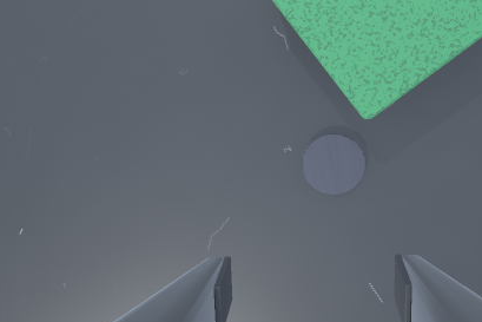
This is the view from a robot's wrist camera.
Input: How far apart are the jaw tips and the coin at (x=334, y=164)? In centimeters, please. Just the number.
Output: 8
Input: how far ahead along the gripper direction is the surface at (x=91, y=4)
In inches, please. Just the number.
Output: 3
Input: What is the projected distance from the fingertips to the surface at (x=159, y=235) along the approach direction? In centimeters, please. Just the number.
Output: 9
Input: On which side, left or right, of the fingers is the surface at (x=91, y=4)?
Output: left
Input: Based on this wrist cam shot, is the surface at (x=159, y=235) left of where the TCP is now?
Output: Yes.
